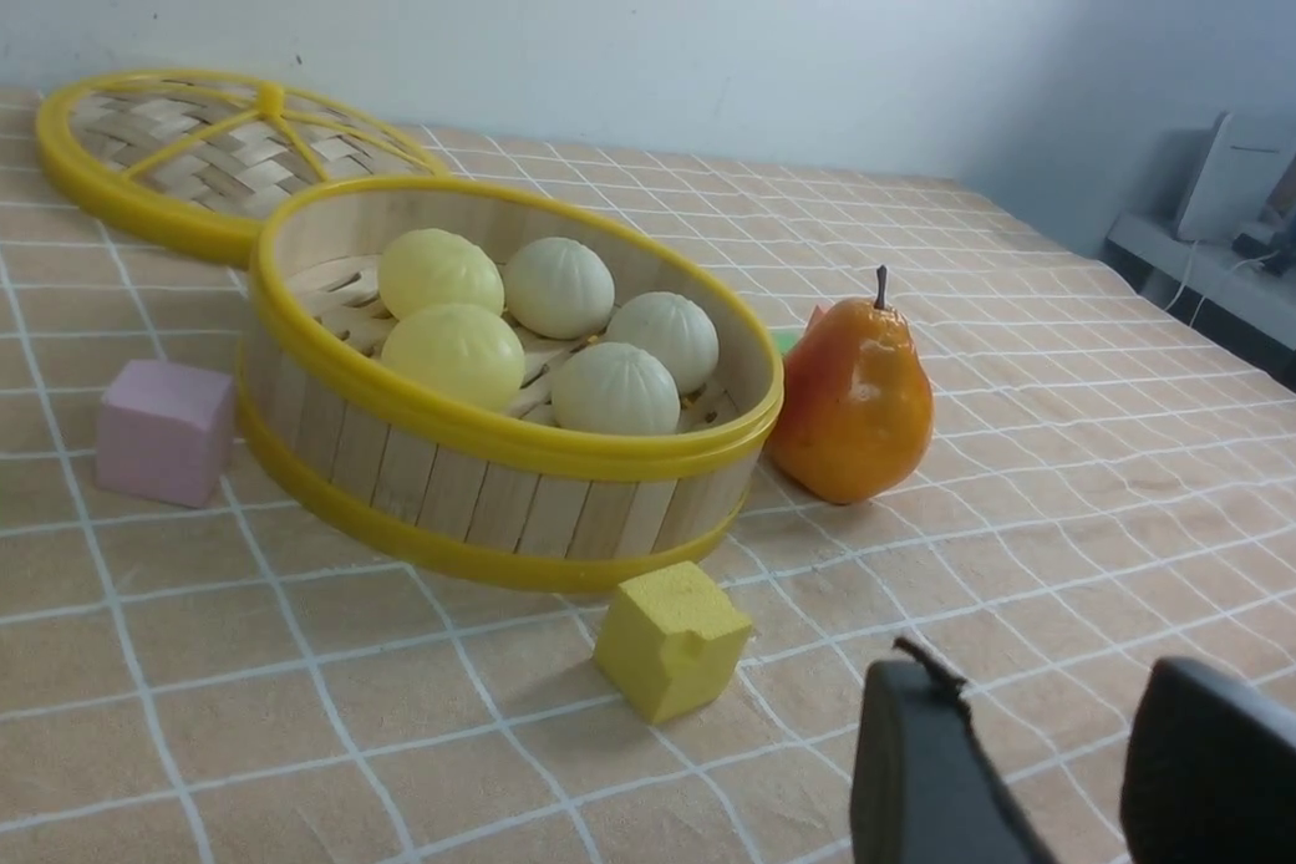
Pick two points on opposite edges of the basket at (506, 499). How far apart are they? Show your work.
True size ≈ 19.5 cm
Edges: (255, 305), (752, 471)
Size in the image = sqrt((752 - 255)^2 + (471 - 305)^2) = 524 px
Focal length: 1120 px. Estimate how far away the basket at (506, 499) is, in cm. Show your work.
Depth = focal length * true size / size in the image = 1120 * 19.5 / 524 = 41.7 cm
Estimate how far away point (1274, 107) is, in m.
1.361
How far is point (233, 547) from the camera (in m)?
0.377
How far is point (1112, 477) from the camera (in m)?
0.640
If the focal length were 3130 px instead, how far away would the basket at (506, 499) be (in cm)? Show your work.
Depth = focal length * true size / size in the image = 3130 * 19.5 / 524 = 116.5 cm
